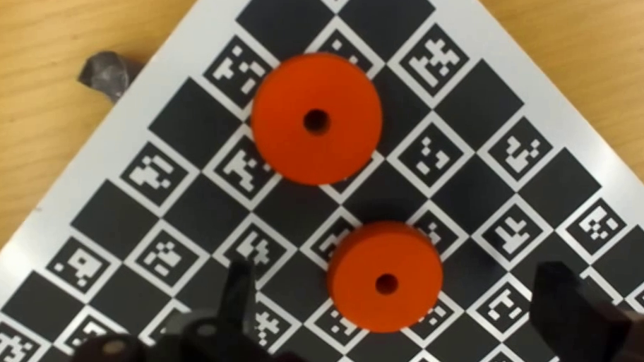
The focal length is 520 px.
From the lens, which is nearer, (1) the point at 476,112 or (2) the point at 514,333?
(1) the point at 476,112

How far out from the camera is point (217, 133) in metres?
0.153

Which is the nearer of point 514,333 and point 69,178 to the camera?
point 69,178

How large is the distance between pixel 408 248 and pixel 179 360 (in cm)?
7.9

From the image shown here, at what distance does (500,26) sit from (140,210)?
119 mm

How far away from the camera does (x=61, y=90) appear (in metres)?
0.166

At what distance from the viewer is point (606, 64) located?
17.3 cm

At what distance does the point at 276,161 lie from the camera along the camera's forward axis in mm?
147

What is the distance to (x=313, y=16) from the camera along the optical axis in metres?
0.146

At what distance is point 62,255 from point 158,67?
0.221 feet

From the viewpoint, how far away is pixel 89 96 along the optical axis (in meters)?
0.166

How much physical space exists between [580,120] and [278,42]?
95 millimetres

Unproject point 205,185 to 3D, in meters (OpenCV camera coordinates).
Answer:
(-0.036, 0.002, 0.157)

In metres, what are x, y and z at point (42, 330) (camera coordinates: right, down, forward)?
(-0.093, 0.050, 0.166)

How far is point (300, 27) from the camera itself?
14.7cm

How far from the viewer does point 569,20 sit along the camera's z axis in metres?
0.169

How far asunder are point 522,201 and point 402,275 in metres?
0.046

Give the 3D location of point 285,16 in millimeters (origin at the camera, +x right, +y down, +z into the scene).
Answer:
(-10, -45, 146)

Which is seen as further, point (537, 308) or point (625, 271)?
point (625, 271)

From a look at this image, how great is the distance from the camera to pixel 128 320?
0.551ft

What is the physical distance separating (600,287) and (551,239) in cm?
2.8
